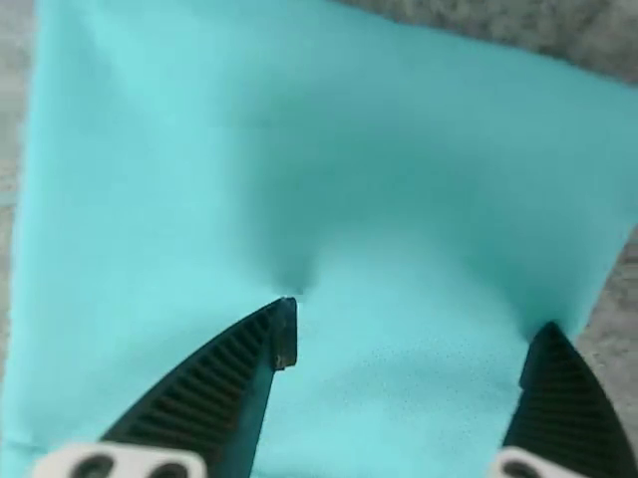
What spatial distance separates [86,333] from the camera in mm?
151

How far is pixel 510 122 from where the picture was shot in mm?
123

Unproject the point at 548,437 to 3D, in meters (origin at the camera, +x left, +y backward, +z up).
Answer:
(-0.041, -0.085, -0.037)

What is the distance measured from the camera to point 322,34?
0.122 metres

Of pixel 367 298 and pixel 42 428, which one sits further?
pixel 42 428

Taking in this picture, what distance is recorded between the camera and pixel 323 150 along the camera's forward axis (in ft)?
0.430

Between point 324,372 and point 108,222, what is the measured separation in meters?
0.086

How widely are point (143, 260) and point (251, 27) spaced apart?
0.264 ft

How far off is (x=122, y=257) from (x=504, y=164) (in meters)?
0.123

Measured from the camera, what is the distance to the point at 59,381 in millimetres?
158

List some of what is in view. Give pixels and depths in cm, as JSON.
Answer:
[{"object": "cloth", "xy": [329, 169], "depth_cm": 13.2}]

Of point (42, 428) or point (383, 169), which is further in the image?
point (42, 428)

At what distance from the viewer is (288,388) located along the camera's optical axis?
5.88 inches

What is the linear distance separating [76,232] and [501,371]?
14.3 cm

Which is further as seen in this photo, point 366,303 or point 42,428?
point 42,428

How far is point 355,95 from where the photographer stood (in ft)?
0.411

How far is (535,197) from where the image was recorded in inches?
5.01

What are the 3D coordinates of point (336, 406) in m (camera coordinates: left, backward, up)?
(-0.003, -0.149, -0.055)
